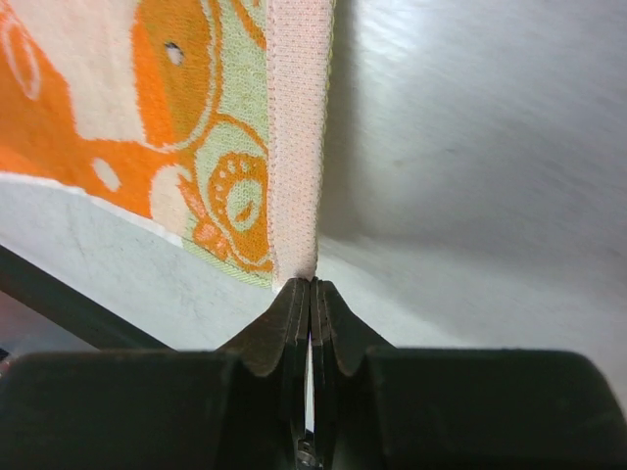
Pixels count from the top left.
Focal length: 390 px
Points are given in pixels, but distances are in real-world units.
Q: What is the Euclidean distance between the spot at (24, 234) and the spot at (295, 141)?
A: 30.0 cm.
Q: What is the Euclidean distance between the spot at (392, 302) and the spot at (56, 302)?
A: 38.2 cm.
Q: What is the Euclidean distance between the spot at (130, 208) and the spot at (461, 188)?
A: 17.9 cm.
